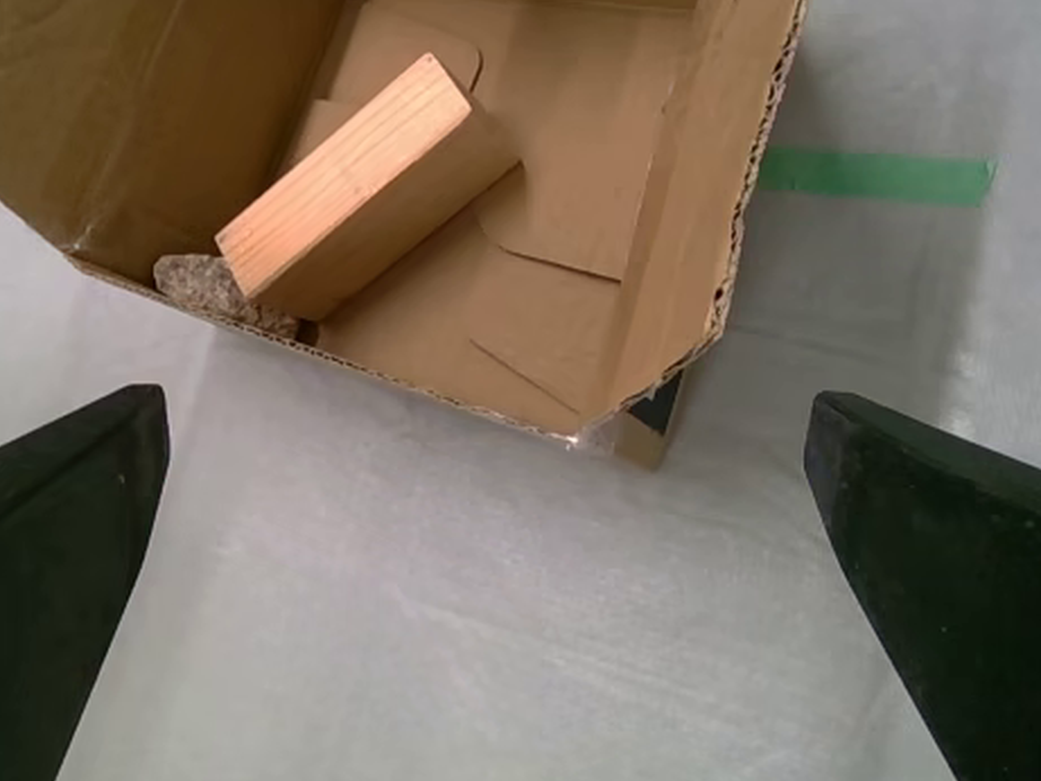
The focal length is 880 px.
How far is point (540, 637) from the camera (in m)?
0.333
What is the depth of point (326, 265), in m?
0.377
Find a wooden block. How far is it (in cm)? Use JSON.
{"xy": [421, 150], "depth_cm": 34.6}
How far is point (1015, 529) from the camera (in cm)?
7.5
